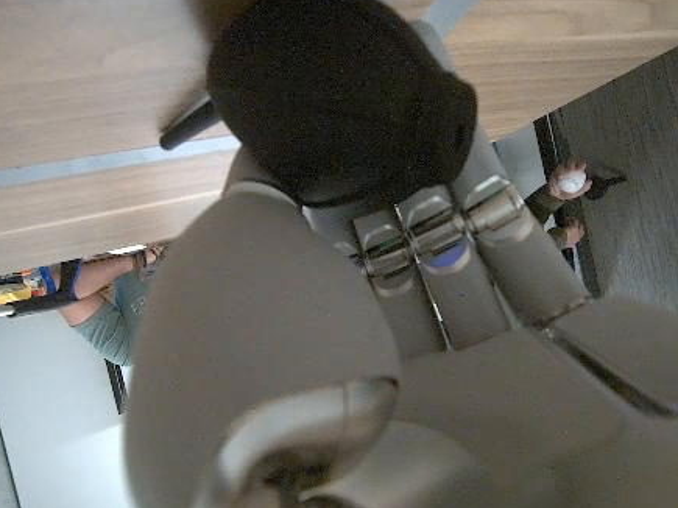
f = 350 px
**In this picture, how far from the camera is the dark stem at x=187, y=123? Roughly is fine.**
0.15m.

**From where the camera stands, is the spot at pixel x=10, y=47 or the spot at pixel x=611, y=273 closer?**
The spot at pixel x=10, y=47.

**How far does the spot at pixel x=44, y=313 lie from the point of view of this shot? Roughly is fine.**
1.86m.

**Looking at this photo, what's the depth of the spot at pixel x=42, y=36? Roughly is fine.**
0.09m.

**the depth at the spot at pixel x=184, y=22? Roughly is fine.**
0.10m.

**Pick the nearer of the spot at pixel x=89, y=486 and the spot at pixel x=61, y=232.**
The spot at pixel x=61, y=232.

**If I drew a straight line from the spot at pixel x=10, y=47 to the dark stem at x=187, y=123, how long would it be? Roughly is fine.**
0.06m.

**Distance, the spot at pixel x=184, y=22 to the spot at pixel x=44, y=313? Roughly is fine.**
2.40m.

